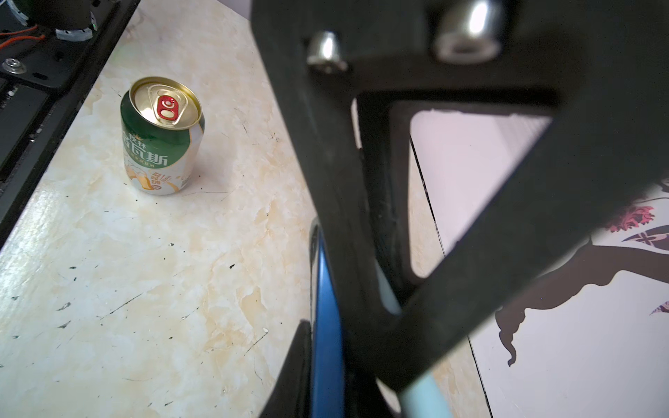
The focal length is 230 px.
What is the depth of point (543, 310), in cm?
46.7
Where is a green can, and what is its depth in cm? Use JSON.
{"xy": [161, 109], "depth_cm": 20.5}
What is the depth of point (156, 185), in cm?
25.6
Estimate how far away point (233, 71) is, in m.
0.434
